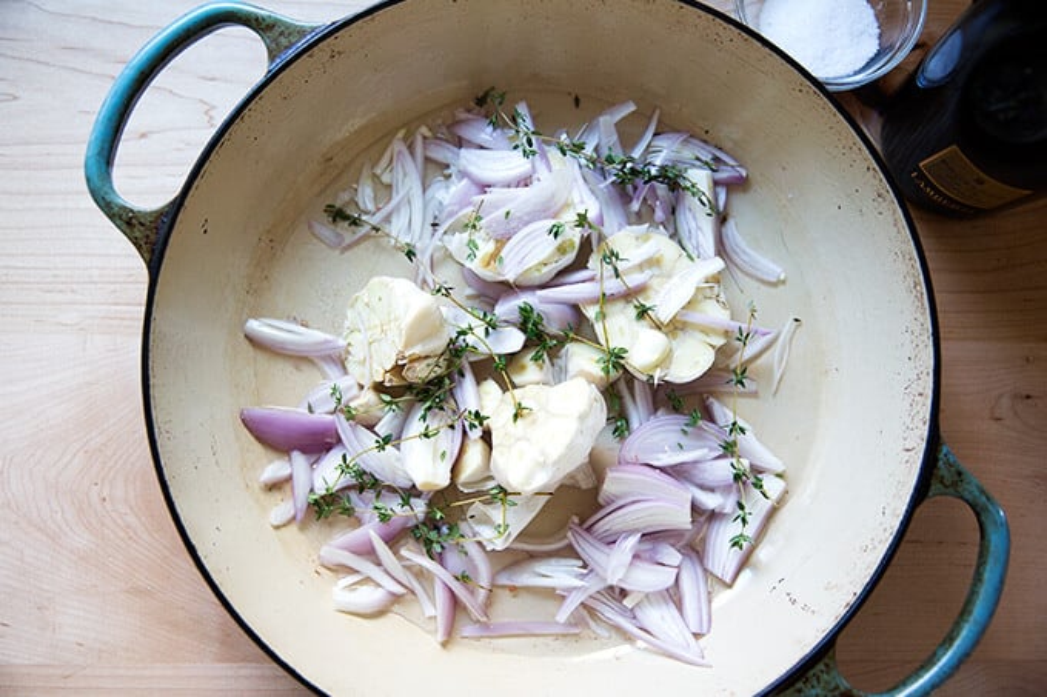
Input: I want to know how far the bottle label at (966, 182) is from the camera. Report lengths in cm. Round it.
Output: 49 centimetres from the camera.
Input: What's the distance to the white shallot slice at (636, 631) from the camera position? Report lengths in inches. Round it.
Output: Roughly 20 inches from the viewpoint.
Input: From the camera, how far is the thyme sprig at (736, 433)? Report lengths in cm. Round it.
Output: Roughly 52 centimetres from the viewpoint.
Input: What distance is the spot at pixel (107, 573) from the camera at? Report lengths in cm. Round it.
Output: Approximately 53 centimetres.
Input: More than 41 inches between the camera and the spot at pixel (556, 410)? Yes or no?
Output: No
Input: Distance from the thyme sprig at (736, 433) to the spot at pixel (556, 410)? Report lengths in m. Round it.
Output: Roughly 0.08 metres in a straight line.
